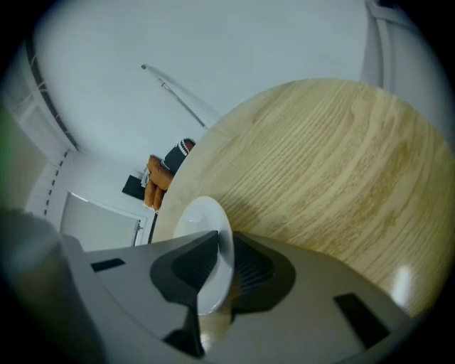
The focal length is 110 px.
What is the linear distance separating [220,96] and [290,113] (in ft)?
1.759

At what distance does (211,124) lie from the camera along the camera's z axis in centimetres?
69.7

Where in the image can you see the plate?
[207, 228]

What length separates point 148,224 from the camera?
2469 mm

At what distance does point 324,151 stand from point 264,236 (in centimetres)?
9.3

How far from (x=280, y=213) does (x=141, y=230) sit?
351.2 cm

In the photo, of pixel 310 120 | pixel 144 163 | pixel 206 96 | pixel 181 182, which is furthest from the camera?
pixel 144 163

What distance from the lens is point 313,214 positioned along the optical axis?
0.218 ft

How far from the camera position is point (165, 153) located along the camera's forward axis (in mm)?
1149

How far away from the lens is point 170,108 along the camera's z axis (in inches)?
23.27

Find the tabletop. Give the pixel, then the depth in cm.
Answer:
(326,164), 7.1 cm

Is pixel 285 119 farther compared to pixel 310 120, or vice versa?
pixel 285 119

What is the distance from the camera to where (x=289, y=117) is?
0.118 metres

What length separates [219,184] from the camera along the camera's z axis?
0.532 feet

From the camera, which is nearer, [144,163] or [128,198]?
[144,163]

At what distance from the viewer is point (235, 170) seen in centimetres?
15.1

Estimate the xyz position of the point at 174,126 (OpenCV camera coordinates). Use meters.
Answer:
(-0.403, -0.414, 0.748)

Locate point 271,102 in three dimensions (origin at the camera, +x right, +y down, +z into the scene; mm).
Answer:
(80, -138, 158)

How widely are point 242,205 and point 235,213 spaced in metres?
0.012
